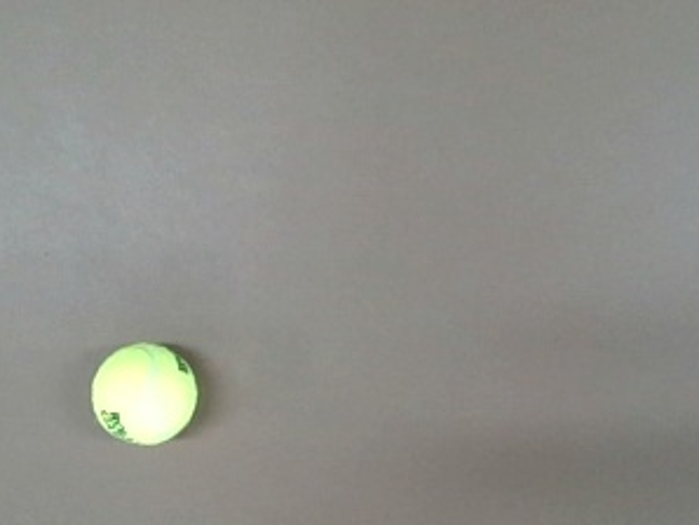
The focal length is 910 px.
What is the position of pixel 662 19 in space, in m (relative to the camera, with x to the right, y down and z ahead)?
(0.215, -0.166, 0.638)

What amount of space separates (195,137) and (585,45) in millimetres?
275

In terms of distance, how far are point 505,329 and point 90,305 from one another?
29.3 centimetres

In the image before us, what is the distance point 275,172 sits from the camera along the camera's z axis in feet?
2.099

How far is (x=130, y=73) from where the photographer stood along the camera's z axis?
2.095ft

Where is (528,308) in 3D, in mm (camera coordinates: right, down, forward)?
(127, 33, 641)

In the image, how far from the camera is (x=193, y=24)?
63.8 cm

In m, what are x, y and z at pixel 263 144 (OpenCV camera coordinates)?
(-0.059, -0.080, 0.639)

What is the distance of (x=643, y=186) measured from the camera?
64.0 cm

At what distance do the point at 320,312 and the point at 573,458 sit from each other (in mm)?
210

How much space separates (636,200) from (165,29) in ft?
1.136

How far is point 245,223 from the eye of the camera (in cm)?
64.0

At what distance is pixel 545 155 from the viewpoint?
639mm

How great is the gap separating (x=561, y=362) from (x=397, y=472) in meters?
0.141

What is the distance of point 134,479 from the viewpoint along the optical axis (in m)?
0.644

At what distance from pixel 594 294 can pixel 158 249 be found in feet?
1.011

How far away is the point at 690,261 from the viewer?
64.1 centimetres

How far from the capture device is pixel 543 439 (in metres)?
0.643
